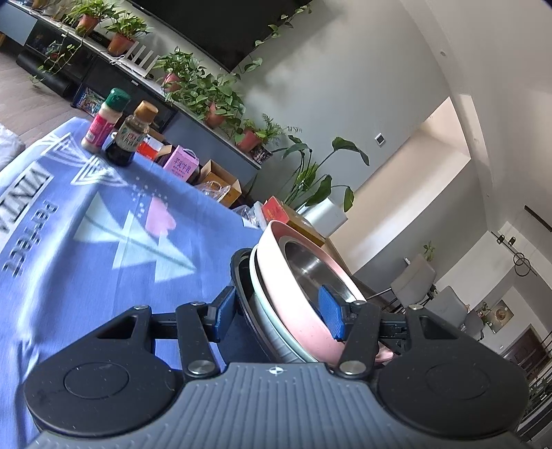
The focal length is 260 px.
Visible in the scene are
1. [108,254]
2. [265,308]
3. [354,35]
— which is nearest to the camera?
[265,308]

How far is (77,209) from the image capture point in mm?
202

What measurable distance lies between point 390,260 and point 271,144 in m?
2.029

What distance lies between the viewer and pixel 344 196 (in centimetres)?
210.0

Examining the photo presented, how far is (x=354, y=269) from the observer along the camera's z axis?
2845 millimetres

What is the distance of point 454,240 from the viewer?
3.015 meters

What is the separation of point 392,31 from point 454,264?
348.0 cm

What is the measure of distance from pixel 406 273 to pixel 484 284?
1902 millimetres

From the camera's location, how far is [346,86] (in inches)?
62.05

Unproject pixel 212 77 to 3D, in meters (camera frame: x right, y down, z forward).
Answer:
(-0.371, -0.898, 1.291)

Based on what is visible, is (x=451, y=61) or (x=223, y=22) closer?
(x=223, y=22)

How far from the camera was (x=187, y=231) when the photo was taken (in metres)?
0.339

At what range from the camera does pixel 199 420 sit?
41 mm

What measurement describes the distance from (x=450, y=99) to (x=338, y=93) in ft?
4.171

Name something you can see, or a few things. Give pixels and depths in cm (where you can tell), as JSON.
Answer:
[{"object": "blue tablecloth", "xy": [104, 225], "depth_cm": 22.6}, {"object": "black dish", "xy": [242, 266]}, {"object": "pink bowl", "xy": [276, 249]}, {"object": "pale plate", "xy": [262, 294], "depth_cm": 12.9}]

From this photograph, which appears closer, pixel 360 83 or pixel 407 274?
pixel 360 83

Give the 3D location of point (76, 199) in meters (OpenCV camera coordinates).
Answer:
(-0.207, -0.033, 0.209)

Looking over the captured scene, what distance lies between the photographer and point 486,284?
285.7cm
